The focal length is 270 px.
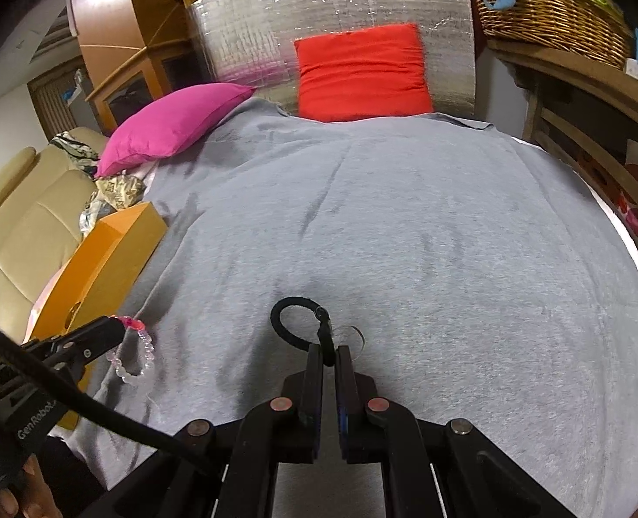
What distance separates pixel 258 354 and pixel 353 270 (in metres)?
0.118

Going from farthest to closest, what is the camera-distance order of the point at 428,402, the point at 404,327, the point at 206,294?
the point at 206,294 → the point at 404,327 → the point at 428,402

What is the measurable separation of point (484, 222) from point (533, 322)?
13.6cm

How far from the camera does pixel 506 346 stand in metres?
0.170

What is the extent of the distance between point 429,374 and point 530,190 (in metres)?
0.320

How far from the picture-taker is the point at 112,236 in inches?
17.69

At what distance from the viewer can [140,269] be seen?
34.4 cm

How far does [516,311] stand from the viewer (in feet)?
0.618

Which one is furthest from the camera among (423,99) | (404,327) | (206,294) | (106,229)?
(423,99)

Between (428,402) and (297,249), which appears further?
(297,249)

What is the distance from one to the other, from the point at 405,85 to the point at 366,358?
0.749m

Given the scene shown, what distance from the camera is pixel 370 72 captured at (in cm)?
64.2

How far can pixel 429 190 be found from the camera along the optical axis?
12.84 inches

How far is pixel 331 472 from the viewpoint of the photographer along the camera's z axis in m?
0.137

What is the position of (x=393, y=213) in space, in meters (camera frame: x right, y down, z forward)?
(0.086, -0.053, 0.303)

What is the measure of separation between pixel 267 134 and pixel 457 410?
24.29 inches

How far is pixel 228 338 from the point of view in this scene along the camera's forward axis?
23.1cm

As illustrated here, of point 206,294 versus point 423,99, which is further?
point 423,99

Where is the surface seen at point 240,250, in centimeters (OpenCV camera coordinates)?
(-9.5, -1.2, 31.8)

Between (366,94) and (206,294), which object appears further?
(366,94)

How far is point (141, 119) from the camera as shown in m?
0.501

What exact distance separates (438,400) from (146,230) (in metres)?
0.433

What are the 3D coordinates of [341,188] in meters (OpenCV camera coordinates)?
(0.031, -0.098, 0.363)
